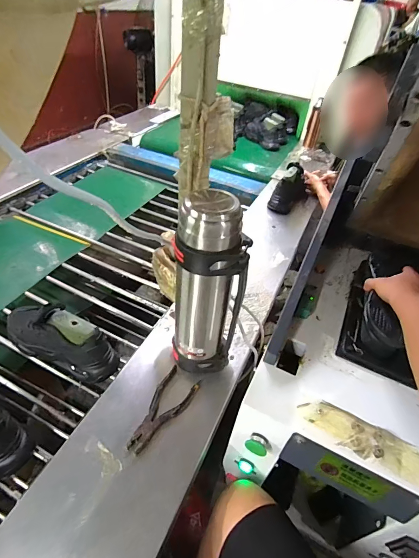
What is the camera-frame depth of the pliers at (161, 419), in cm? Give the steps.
Opposite edges: (176, 372), (126, 444)
True size across the line of sight ≈ 18.0 cm
Apparent size = √((176 - 126)² + (444 - 372)²) = 88 px
Focal length ≈ 320 px
Depth = focal length × true size / apparent size = 320 × 18.0 / 88 = 65.5 cm
